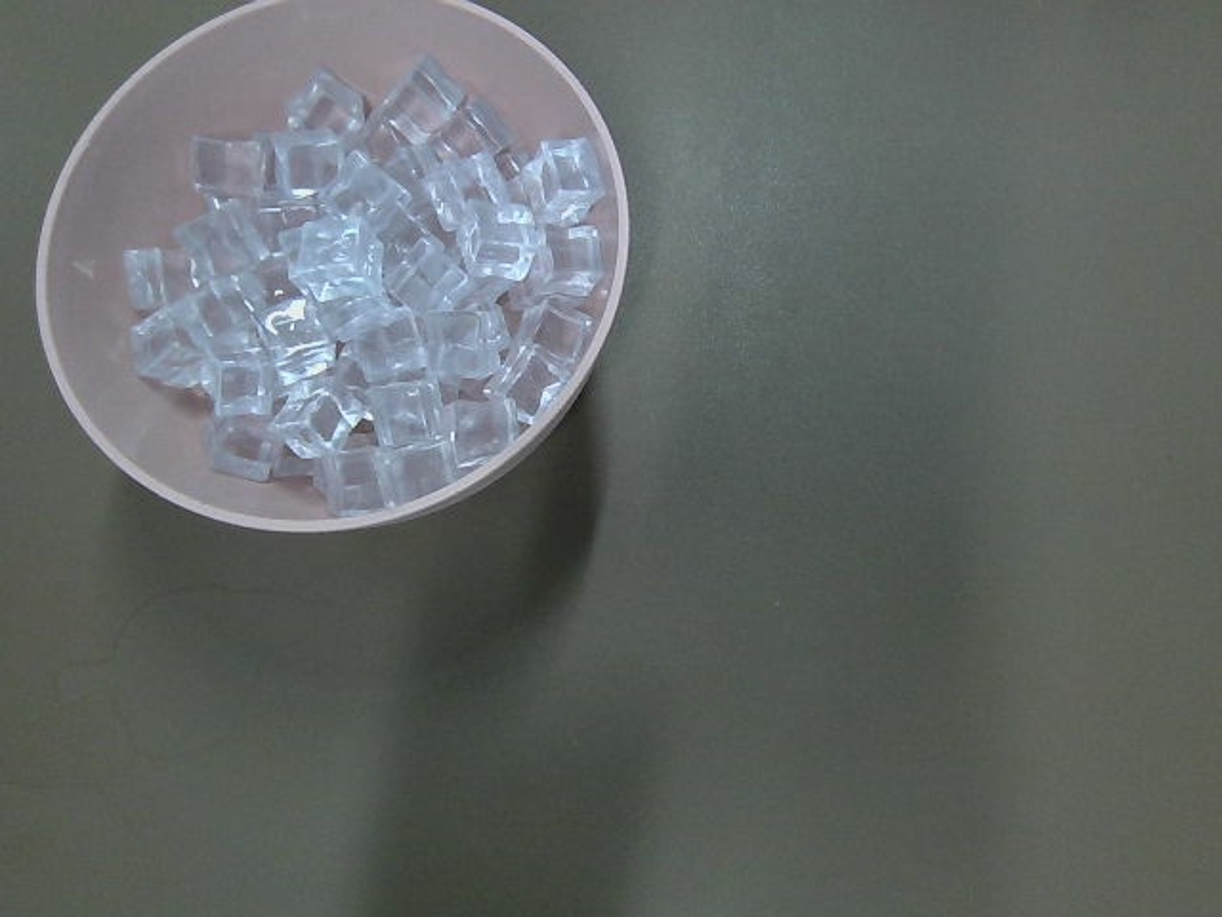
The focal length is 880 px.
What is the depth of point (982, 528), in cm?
35.9
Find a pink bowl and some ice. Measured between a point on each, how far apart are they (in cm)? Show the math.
Pink bowl: pixel (222, 81), depth ≈ 33.4 cm
Ice: pixel (226, 167), depth ≈ 34.3 cm
Offset across the image ≈ 3.0 cm
Depth offset = 34.3 - 33.4 = 0.9 cm
Straight-line distance = √(offset across the image² + depth offset²) = √(3.0² + 0.9²) = 3.1 cm
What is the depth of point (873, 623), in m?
0.35
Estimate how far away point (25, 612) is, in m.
0.37
